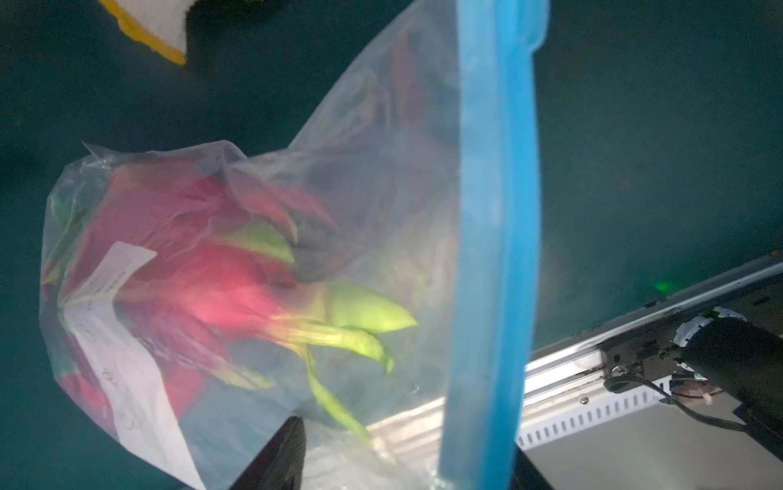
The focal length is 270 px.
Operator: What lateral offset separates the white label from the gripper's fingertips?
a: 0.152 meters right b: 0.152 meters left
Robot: b
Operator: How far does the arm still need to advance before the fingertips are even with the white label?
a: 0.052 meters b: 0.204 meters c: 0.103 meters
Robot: a
